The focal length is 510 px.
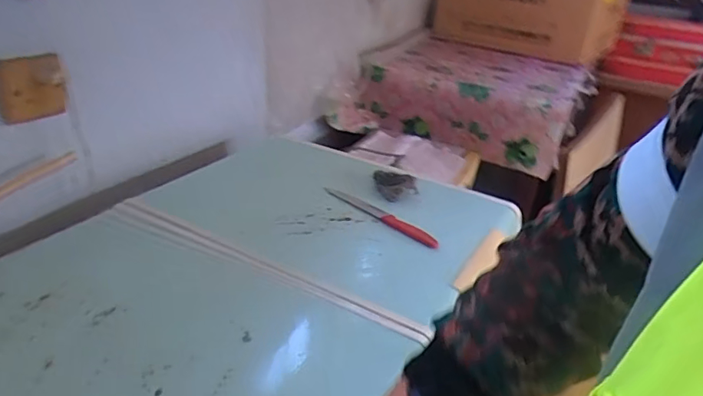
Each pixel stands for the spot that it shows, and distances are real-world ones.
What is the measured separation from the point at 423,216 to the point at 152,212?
1.383ft

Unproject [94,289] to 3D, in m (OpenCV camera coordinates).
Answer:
(-0.305, 0.109, 0.608)

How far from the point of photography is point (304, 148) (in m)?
1.032

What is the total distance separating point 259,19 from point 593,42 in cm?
174.6

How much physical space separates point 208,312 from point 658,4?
2.675 meters

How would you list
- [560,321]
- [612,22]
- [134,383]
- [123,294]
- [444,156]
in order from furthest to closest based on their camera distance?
[612,22] → [444,156] → [123,294] → [134,383] → [560,321]

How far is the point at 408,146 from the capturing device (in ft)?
4.746

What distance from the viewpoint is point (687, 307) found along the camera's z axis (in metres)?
0.170

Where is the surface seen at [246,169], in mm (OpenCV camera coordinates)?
(-188, -52, 920)

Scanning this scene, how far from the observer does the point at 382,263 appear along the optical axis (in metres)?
0.727

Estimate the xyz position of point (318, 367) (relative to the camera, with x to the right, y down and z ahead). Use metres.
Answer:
(-0.035, 0.175, 0.531)

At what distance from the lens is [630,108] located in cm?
217.8

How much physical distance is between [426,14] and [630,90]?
93.5cm

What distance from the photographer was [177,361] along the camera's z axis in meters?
0.522

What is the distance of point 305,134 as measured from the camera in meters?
1.547

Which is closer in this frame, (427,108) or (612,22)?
(427,108)

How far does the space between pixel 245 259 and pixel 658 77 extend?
2.388 meters

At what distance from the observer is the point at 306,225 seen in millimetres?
782

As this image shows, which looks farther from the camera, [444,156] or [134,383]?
[444,156]

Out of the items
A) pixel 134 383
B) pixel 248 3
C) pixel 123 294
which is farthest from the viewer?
pixel 248 3

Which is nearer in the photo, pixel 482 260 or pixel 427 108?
pixel 482 260

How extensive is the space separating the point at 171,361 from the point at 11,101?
0.465 metres

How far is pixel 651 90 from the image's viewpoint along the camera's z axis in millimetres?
2277
